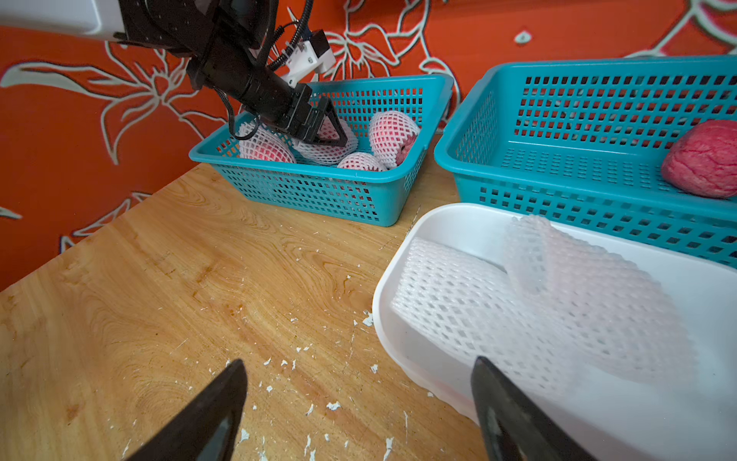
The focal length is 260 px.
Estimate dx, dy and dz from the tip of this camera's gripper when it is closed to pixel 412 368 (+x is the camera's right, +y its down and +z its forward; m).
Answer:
(0.034, 0.037, 0.075)

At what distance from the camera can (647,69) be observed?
0.304 meters

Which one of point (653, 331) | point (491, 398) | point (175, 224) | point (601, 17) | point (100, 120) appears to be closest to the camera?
point (491, 398)

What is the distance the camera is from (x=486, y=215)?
252 mm

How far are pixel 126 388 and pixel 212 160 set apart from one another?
0.261 metres

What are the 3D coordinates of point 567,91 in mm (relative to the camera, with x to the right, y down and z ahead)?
(284, -170, 353)

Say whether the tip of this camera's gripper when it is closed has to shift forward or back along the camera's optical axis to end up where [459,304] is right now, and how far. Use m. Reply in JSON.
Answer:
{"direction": "forward", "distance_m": 0.099}

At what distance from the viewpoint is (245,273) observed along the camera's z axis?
13.68 inches

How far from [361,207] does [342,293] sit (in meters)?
0.103

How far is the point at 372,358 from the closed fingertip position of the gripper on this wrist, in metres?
0.161

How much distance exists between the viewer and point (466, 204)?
258 millimetres

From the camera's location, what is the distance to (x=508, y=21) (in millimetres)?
375

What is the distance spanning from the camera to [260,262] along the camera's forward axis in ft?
1.172

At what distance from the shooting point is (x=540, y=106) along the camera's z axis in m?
0.377

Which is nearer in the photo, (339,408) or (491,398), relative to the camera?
(491,398)

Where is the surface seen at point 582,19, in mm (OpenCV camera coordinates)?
(286, -246, 331)

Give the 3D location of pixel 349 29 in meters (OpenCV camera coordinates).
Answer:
(-0.022, -0.366, 0.520)

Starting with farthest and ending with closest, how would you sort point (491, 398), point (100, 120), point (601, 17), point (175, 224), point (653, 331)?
1. point (100, 120)
2. point (175, 224)
3. point (601, 17)
4. point (653, 331)
5. point (491, 398)

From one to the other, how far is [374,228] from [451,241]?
0.113m

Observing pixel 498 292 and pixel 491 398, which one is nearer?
pixel 491 398

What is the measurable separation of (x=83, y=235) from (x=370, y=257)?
2.028 ft

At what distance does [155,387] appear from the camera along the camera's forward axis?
0.263 m

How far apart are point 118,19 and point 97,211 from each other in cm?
47.3

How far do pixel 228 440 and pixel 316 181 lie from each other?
26.1cm

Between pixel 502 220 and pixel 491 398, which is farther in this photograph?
pixel 502 220

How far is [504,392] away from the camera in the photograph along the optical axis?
0.076 meters

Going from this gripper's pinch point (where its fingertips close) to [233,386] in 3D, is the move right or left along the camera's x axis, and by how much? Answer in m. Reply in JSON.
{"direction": "left", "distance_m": 0.043}
